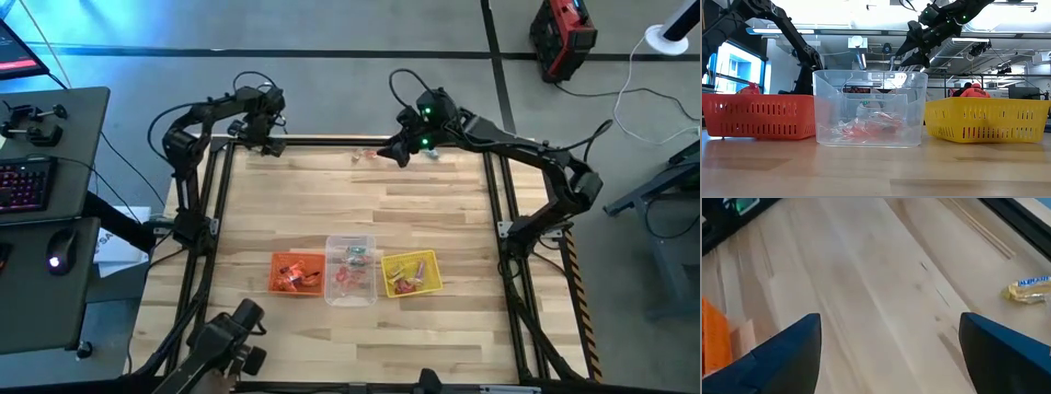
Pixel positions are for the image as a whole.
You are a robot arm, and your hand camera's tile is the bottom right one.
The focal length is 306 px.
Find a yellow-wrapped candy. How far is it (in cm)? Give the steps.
Pixel: (1035, 288)
Endpoints: (1033, 277), (1036, 303)
Apparent span = √((1036 - 1033)² + (303 - 277)²) = 26 px
Physical span ≈ 2.6 cm
Depth = focal length × physical span / apparent span = 306 × 2.6 / 26 = 30.6 cm
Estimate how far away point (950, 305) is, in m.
0.34
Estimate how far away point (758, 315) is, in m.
0.46
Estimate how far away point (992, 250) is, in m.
0.35
